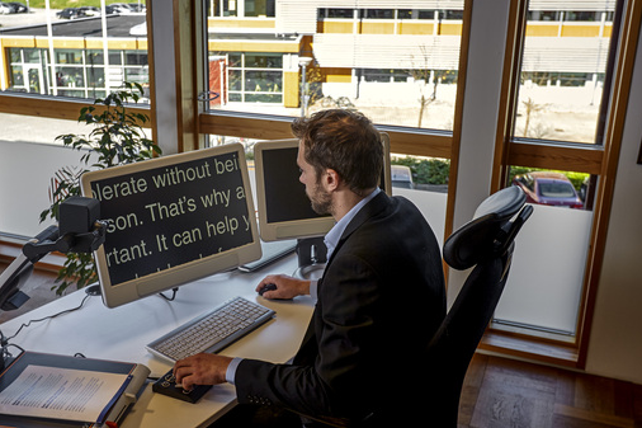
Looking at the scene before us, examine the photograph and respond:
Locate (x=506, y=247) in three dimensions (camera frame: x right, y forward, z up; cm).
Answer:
(42, 165, -8)

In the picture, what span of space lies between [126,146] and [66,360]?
172 cm

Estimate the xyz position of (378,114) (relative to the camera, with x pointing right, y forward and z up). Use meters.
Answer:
(0.29, 3.61, 0.50)

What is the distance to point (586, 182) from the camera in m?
3.38

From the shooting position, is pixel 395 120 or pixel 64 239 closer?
pixel 64 239

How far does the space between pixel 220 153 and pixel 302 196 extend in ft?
1.26

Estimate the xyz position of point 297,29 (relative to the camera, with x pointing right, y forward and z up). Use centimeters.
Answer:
(-12, 362, 94)

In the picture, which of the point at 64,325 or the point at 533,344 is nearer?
the point at 64,325

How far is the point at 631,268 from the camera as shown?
10.8ft

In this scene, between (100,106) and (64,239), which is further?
(100,106)

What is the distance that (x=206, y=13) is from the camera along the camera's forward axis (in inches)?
148

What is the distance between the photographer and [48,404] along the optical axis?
1610 millimetres

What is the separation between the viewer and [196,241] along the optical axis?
223cm

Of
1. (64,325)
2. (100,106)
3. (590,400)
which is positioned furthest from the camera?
(100,106)

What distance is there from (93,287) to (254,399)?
798 mm

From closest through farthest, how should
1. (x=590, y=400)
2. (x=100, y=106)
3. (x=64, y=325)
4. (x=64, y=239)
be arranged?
(x=64, y=239), (x=64, y=325), (x=590, y=400), (x=100, y=106)

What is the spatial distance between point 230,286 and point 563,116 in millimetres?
1847

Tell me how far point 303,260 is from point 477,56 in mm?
1322

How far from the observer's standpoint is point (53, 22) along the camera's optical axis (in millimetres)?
4090

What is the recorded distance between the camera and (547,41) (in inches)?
129

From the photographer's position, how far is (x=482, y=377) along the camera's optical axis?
3.43 m

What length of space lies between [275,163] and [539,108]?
1.51 metres

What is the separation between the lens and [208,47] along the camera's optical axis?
3.83 meters
